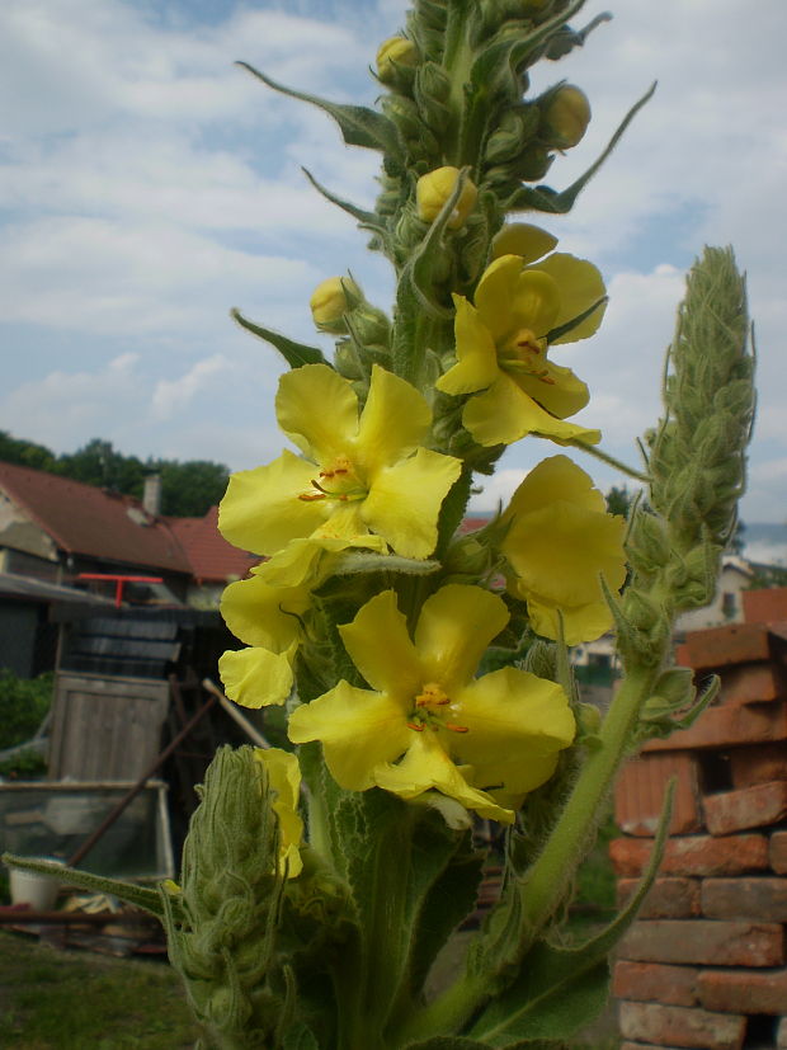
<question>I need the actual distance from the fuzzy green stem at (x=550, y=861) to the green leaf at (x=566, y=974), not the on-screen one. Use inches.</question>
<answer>Somewhere around 0.8 inches.</answer>
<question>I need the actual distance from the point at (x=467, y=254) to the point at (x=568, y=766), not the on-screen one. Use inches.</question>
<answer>Somewhere around 3.6 inches.</answer>
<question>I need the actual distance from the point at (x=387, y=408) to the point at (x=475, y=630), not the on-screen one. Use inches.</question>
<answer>Somewhere around 1.6 inches.</answer>
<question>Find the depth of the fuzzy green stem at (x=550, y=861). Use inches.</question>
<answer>Around 10.0 inches.</answer>
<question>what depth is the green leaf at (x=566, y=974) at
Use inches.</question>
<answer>The camera is 10.0 inches from the green leaf at (x=566, y=974).</answer>
